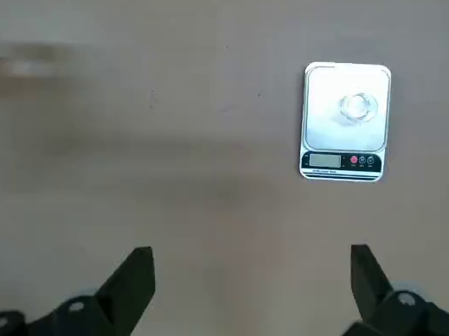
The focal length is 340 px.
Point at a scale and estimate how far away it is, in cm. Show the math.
Position in the image: (346, 96)
Endpoints: (341, 180), (348, 64)
Size in pixels = √((348 − 341)² + (180 − 64)²) = 116 px
True size ≈ 20.2 cm
Distance from the camera = focal length × true size ÷ size in pixels = 340 × 20.2 ÷ 116 = 59.2 cm
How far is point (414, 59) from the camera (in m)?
0.585
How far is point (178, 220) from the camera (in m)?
0.622
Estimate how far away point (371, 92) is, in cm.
56.3
